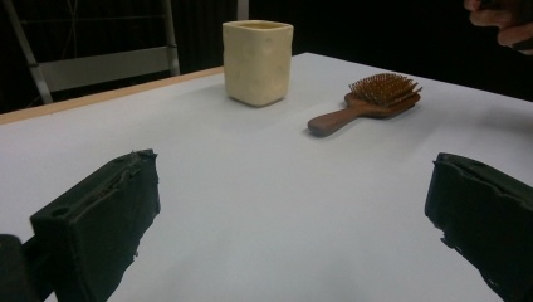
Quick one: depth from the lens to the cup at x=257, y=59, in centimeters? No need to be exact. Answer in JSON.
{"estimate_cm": 37}
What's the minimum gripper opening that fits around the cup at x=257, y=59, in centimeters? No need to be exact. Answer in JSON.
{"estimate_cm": 10}
